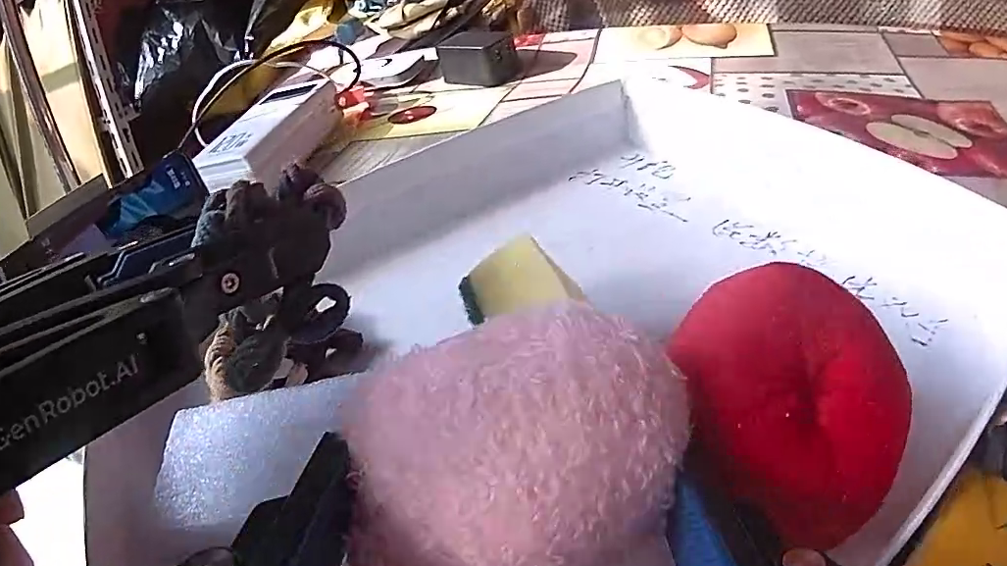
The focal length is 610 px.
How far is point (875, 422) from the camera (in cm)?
10.9
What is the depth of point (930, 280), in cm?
19.4
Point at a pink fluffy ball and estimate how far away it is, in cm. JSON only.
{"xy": [517, 453], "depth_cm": 9.5}
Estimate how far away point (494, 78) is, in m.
0.482
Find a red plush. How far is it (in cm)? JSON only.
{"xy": [800, 395], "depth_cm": 11.6}
